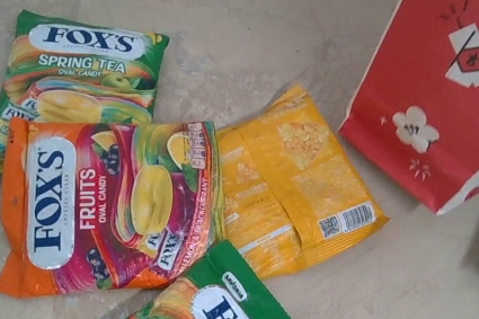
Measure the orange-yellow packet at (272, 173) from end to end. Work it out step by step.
Physical span ≈ 13.1 cm
Endpoints: (241, 124), (326, 258)
Span in the image = √((326 - 241)² + (258 - 124)²) = 159 px
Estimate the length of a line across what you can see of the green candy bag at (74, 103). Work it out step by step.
Physical span ≈ 12.3 cm
Endpoints: (3, 87), (150, 120)
Span in the image = √((150 - 3)² + (120 - 87)²) = 151 px
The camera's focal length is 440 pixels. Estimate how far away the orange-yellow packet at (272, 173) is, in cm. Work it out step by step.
Distance from the camera = focal length · physical span / span in the image = 440 · 13.1 / 159 = 36.3 cm
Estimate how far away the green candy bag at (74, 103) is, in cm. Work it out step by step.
Distance from the camera = focal length · physical span / span in the image = 440 · 12.3 / 151 = 35.8 cm
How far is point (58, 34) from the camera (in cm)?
37.8
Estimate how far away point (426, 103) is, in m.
0.303
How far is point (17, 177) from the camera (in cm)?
32.4
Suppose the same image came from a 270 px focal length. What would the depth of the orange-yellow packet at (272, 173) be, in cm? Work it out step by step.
Distance from the camera = focal length · physical span / span in the image = 270 · 13.1 / 159 = 22.2 cm
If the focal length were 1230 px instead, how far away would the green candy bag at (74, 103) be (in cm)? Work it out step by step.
Distance from the camera = focal length · physical span / span in the image = 1230 · 12.3 / 151 = 100.2 cm
